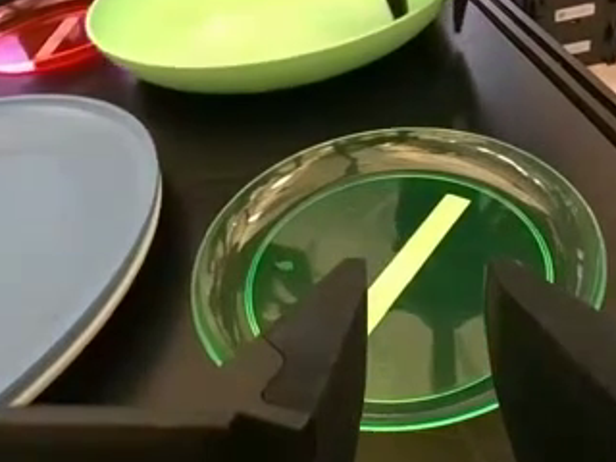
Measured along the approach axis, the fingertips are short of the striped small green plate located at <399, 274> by 4.7 in.
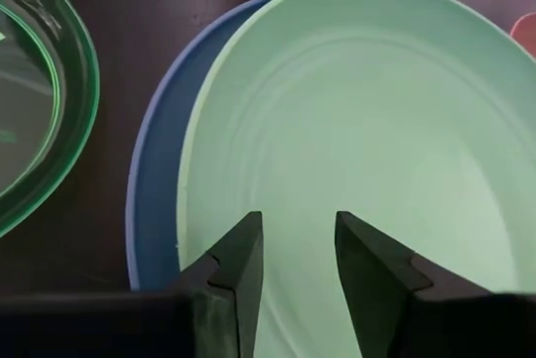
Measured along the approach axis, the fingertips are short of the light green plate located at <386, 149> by 3.4 in.
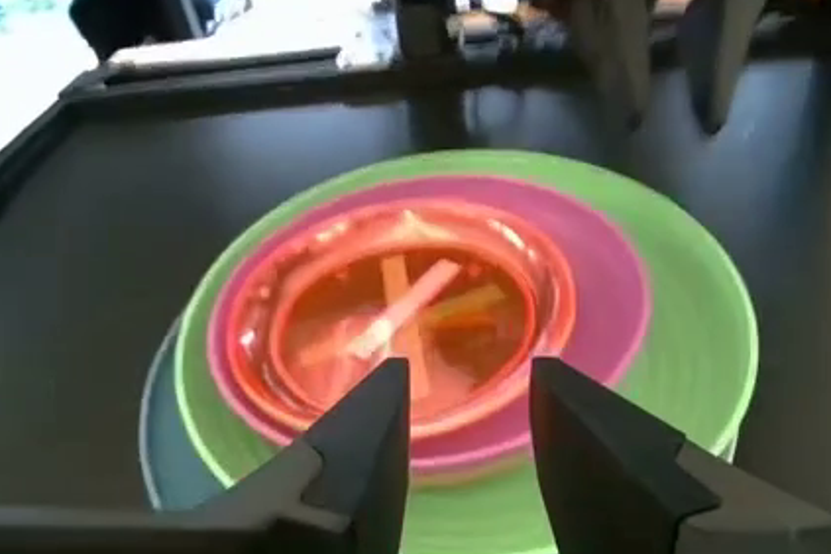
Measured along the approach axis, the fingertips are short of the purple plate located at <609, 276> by 6.3 in.
